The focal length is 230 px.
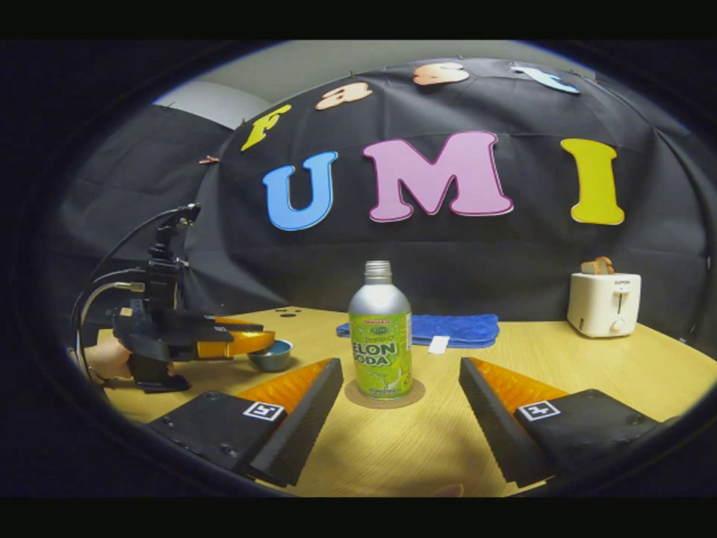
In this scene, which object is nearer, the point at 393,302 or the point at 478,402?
the point at 478,402

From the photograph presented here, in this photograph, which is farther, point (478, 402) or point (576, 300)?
point (576, 300)

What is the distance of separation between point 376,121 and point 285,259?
603 millimetres

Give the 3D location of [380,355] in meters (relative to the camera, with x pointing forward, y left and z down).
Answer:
(0.211, -0.020, 0.098)

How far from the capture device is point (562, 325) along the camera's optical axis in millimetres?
343

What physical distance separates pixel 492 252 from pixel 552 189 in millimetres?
266

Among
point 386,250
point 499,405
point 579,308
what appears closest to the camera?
point 499,405

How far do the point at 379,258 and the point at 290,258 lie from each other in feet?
1.099

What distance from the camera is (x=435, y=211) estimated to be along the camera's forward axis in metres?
0.513

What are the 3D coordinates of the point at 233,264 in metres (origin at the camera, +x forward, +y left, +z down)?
(0.761, 0.489, -0.033)

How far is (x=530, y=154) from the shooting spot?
0.361 meters

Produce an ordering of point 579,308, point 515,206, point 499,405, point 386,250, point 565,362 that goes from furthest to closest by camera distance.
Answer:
point 386,250
point 515,206
point 579,308
point 565,362
point 499,405

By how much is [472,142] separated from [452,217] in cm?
25.0

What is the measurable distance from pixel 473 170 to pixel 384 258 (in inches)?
13.90

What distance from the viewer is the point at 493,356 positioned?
29.7cm

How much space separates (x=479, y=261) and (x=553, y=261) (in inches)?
7.96

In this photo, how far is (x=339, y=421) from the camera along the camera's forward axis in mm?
181

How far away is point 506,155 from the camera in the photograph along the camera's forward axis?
0.396 m

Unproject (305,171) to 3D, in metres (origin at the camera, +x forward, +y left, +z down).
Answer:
(0.680, 0.194, -0.374)

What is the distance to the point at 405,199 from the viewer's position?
54.3cm

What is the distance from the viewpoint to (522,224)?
16.49 inches

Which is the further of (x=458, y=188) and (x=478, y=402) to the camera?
(x=458, y=188)

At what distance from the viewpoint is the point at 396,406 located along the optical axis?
203 mm
